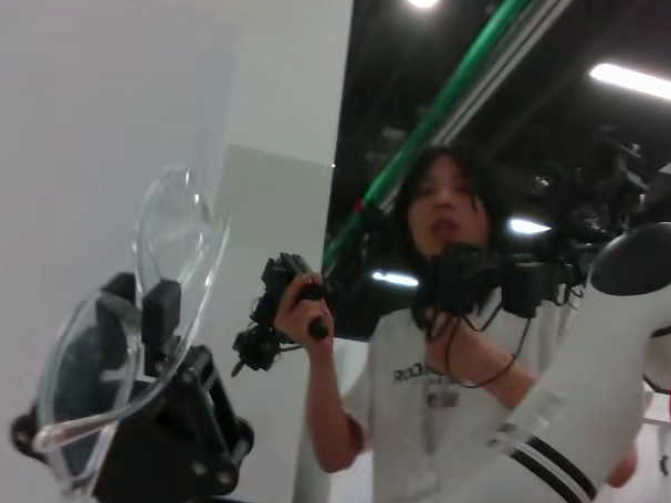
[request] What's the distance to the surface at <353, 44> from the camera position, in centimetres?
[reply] 424.0 centimetres
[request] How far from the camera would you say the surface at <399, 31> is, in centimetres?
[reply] 406.9 centimetres
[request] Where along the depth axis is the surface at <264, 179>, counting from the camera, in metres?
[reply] 1.980 metres
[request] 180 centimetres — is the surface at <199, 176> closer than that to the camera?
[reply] yes
